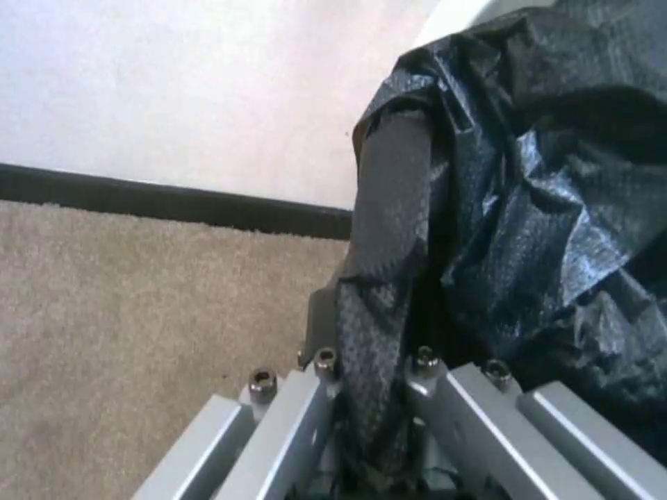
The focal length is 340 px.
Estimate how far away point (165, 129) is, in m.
0.48
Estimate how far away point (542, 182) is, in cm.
12.0
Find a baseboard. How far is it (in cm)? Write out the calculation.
Location: (26, 185)
Edge pixels: (172, 219), (176, 187)
Size in pixels = √((176 - 172)² + (219 - 187)²) = 32 px
True size ≈ 5.0 cm
Distance = focal length × true size / size in pixels = 340 × 5.0 / 32 = 53.1 cm
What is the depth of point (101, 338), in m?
0.46
